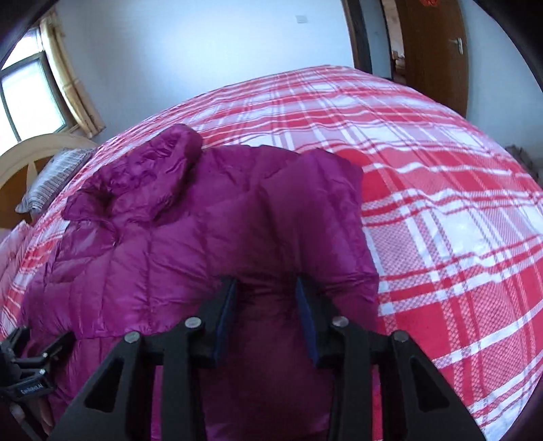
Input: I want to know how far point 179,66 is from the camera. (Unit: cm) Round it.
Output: The depth is 133 centimetres.
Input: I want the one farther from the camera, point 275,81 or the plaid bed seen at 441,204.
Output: Point 275,81 sits farther back.
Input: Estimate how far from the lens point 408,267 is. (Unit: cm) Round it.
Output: The depth is 11 centimetres.
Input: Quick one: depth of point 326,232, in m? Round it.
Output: 0.11 metres.
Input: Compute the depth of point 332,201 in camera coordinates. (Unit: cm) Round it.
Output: I'd estimate 11 centimetres.
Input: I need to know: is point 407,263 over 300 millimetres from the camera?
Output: No.
